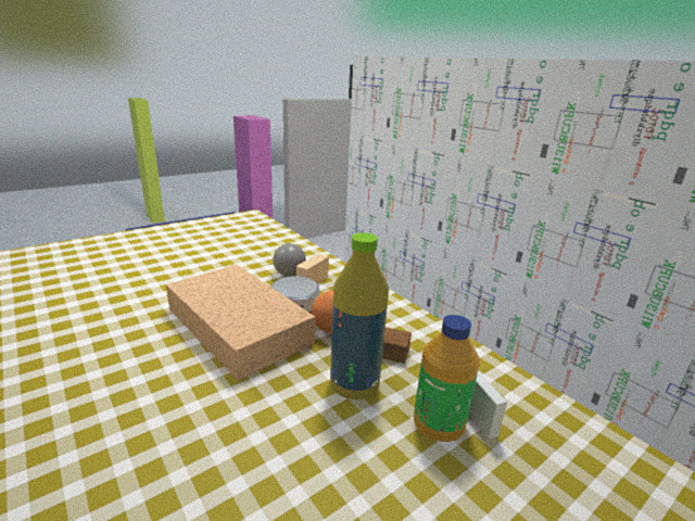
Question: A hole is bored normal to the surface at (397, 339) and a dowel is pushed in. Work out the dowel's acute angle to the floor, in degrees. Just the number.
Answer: 89

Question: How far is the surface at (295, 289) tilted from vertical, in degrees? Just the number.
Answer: 90

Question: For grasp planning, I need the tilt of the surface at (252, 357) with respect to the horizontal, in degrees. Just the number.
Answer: 90

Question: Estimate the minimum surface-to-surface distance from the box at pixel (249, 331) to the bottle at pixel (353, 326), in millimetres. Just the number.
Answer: 67

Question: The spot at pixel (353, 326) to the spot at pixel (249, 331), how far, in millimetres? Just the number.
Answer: 167

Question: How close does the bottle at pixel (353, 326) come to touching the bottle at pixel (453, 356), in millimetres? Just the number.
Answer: 55

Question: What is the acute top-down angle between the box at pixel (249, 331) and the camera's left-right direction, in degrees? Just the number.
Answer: 47

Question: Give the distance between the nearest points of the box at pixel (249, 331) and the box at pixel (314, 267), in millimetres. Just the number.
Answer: 86

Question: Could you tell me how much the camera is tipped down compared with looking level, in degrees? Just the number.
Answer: 24

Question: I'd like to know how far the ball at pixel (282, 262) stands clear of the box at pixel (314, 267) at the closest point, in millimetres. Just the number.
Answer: 10

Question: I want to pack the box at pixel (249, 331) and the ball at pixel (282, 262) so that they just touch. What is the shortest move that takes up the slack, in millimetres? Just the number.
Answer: 73

